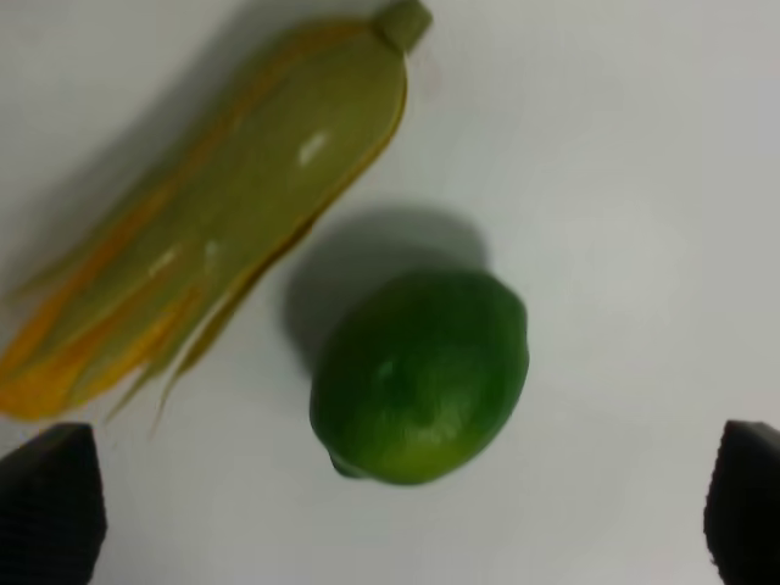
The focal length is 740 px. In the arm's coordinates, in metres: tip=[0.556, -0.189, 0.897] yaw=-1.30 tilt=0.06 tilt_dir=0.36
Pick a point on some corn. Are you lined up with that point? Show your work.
Corn: pixel (221, 233)
Going straight down, the gripper lands at: (388, 233)
Gap right in the image: about -0.050 m
Gap up in the image: about 0.011 m
Image right, in the arm's axes = (cos(yaw), sin(yaw)) = (cos(-1.30), sin(-1.30)) = (0.267, -0.964)
Image up, in the arm's axes = (-sin(yaw), cos(yaw)) = (0.964, 0.267)
Move = gap right * image right + gap up * image up = -0.050 * (0.267, -0.964) + 0.011 * (0.964, 0.267) = (-0.003, 0.051) m
New position = tip + move = (0.556, -0.189) + (-0.003, 0.051) = (0.553, -0.138) m
Length of the move = sqrt((-0.003)^2 + 0.051^2) = 0.051 m
Lined up (within 0.02 m)? 0.051 >= 0.02, so no
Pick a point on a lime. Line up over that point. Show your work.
Lime: pixel (421, 377)
Going straight down, the gripper lands at: (388, 233)
Gap right in the image: about 0.009 m
Gap up in the image: about -0.030 m
Image right, in the arm's axes = (cos(yaw), sin(yaw)) = (cos(-1.30), sin(-1.30)) = (0.267, -0.964)
Image up, in the arm's axes = (-sin(yaw), cos(yaw)) = (0.964, 0.267)
Move = gap right * image right + gap up * image up = 0.009 * (0.267, -0.964) + (-0.030) * (0.964, 0.267) = (-0.027, -0.017) m
New position = tip + move = (0.556, -0.189) + (-0.027, -0.017) = (0.529, -0.206) m
Length of the move = sqrt((-0.027)^2 + (-0.017)^2) = 0.032 m
Lined up before the move (within 0.02 m)? 0.032 >= 0.02, so no
